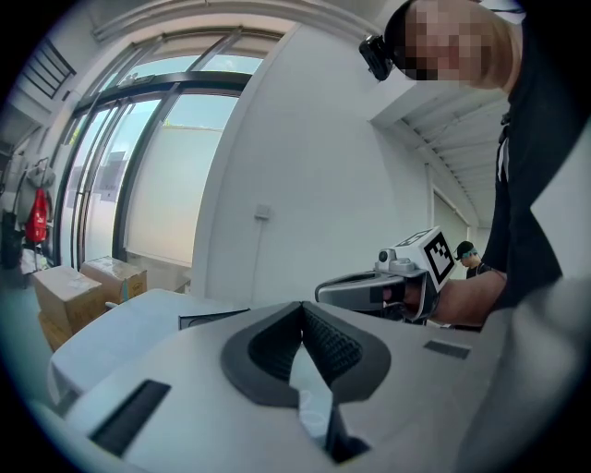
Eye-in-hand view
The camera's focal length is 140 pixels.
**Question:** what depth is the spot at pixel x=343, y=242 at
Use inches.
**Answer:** 39 inches

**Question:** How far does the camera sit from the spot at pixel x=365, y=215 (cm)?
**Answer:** 105 centimetres

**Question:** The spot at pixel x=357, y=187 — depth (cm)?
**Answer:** 103 centimetres

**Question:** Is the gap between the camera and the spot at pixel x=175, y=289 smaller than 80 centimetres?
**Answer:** nope

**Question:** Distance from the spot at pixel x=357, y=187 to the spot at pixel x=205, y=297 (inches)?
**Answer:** 52 inches

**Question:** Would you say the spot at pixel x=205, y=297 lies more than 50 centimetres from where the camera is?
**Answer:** yep

